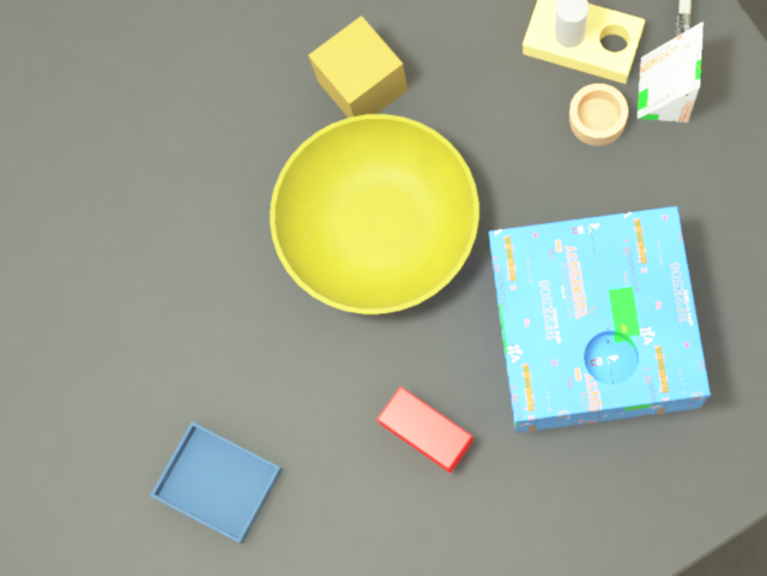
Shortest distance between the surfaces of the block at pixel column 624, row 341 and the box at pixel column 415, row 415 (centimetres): 3
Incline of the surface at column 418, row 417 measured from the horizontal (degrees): 0
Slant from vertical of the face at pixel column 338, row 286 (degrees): 50
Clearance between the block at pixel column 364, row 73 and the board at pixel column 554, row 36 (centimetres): 9
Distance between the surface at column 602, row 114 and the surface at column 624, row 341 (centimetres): 17
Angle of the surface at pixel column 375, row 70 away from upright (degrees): 90
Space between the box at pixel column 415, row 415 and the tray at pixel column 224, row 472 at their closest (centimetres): 7
